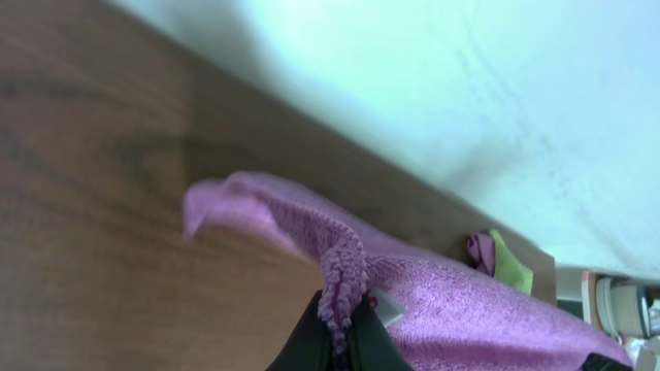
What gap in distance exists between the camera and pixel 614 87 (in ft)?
1.046

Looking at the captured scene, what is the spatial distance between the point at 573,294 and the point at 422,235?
0.903 m

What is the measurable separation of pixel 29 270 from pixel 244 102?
19.9 centimetres

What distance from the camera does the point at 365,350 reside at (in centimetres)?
6.0

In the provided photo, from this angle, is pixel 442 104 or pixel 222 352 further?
pixel 442 104

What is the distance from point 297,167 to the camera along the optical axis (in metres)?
0.344

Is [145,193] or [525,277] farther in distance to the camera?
[525,277]

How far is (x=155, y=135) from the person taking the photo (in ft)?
0.836

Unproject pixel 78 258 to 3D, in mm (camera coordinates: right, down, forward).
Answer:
(-163, 46, 214)

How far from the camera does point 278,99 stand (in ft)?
1.119

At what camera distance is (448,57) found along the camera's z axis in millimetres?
303

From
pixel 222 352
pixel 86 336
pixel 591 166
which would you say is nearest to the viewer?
pixel 86 336

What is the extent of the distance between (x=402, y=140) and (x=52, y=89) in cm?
34.7

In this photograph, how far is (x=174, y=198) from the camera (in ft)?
0.848

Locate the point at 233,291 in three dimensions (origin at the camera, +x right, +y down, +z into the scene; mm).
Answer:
(-83, 88, 281)

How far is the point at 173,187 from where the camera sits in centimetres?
25.9

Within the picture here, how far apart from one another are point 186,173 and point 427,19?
0.230 meters

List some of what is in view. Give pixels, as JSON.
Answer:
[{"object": "purple cloth", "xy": [465, 308]}]
